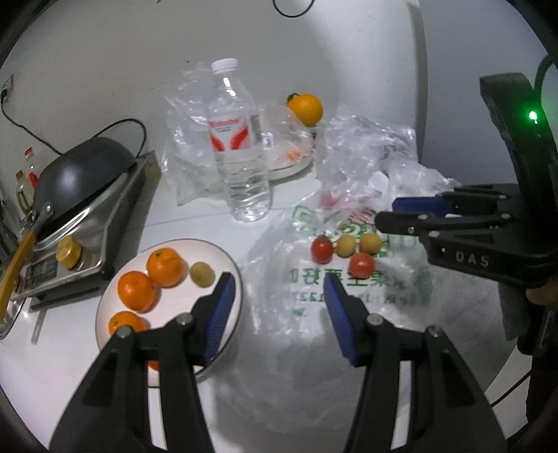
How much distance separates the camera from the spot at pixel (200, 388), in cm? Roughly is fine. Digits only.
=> 13
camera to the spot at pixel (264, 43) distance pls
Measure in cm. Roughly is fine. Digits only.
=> 43
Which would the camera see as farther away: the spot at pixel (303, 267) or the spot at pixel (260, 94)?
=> spot at pixel (260, 94)
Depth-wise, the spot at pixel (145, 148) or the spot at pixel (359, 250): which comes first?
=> spot at pixel (359, 250)
